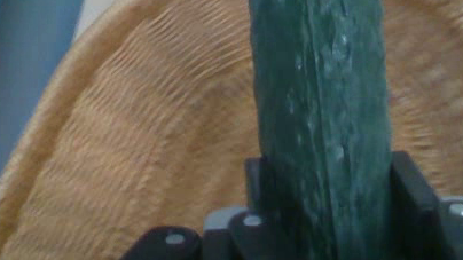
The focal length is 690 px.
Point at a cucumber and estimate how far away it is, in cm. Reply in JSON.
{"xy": [321, 91], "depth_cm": 16.1}
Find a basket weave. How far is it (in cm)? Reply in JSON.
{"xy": [140, 135], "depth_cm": 41.2}
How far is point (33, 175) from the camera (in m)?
0.386
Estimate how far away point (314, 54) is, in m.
0.162
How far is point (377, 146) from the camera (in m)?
0.163
